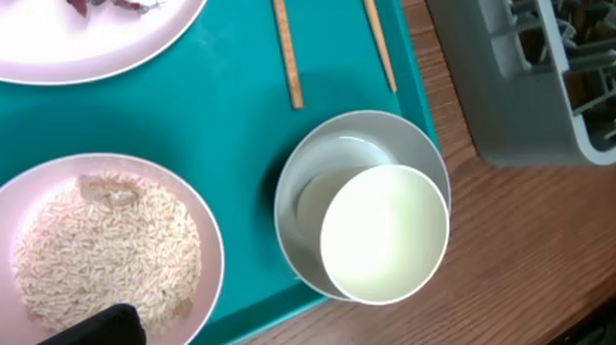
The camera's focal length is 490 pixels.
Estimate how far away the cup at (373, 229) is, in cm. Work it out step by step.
True size ≈ 7.9 cm
Edge pixels: (320, 261), (440, 191)
Size in pixels = sqrt((440 - 320)^2 + (261 - 191)^2) = 139 px
Distance = focal length * true size / size in pixels = 490 * 7.9 / 139 = 27.8 cm
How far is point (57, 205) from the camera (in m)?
0.261
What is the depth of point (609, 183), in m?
0.456
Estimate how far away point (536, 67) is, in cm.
30.0
